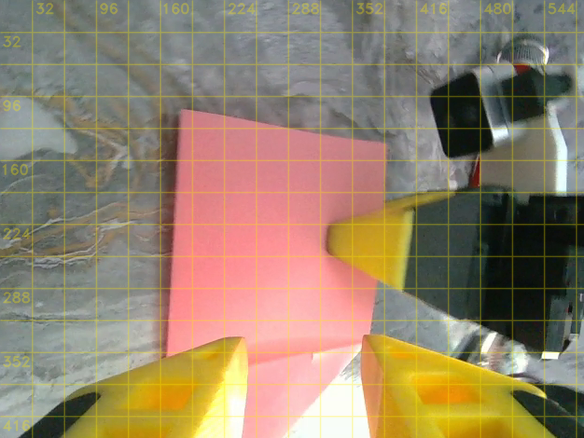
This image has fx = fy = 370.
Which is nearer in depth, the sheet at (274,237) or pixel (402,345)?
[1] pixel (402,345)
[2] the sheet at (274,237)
1

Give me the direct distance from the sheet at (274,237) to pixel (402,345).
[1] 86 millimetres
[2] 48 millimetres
1

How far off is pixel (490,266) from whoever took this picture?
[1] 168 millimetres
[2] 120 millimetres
1

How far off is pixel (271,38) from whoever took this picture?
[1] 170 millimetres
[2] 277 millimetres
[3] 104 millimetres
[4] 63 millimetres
1

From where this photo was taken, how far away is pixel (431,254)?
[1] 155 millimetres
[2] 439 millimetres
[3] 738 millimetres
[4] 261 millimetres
1

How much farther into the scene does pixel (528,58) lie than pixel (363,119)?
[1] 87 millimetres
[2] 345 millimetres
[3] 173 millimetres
3

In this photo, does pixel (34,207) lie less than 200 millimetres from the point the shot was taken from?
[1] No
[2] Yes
2

